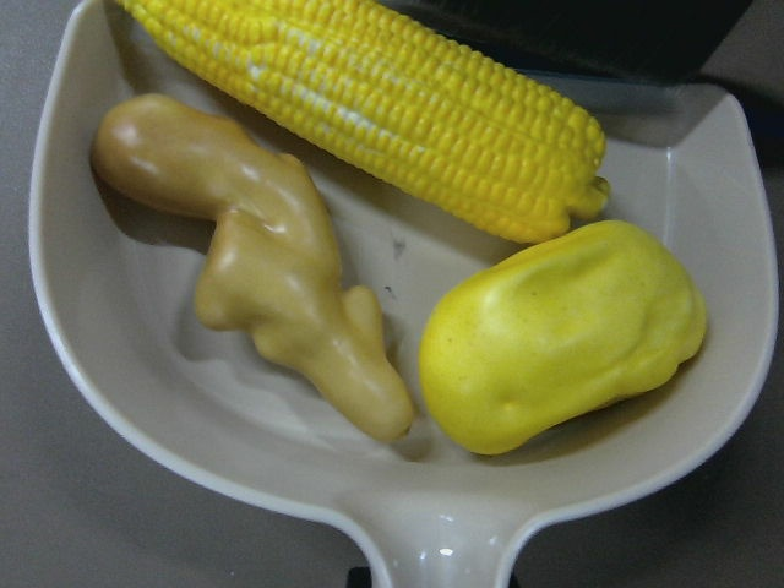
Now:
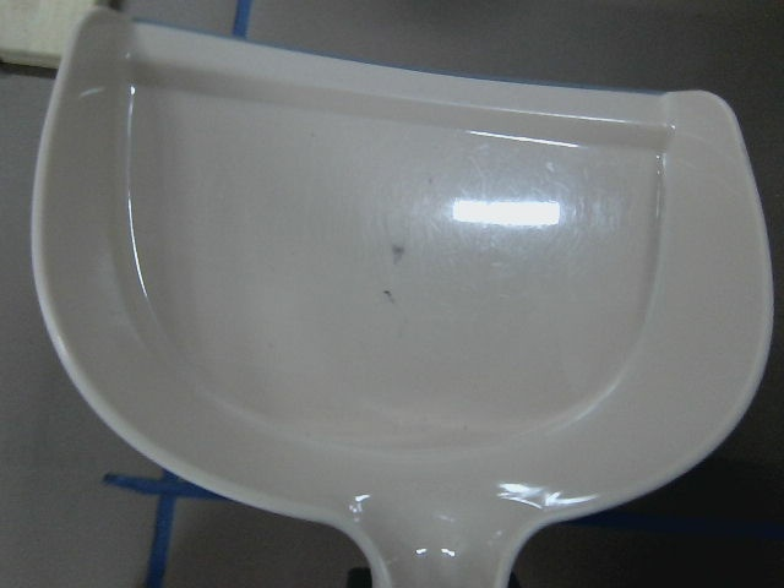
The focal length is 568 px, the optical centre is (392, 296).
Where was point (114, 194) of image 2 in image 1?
out of view
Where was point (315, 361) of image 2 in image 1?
out of view
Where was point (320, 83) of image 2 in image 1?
out of view
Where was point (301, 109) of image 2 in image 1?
out of view
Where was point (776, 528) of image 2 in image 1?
out of view
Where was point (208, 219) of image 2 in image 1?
out of view
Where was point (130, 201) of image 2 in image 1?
out of view
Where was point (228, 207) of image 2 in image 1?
out of view
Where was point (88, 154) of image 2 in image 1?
out of view
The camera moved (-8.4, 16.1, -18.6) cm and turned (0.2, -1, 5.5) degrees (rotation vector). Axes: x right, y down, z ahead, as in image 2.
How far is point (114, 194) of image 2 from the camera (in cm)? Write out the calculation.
In image 1: out of view, so can't triangulate
Estimated depth ≈ 20.2 cm
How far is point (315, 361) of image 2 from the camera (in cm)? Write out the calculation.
In image 1: out of view, so can't triangulate
Estimated depth ≈ 19.8 cm
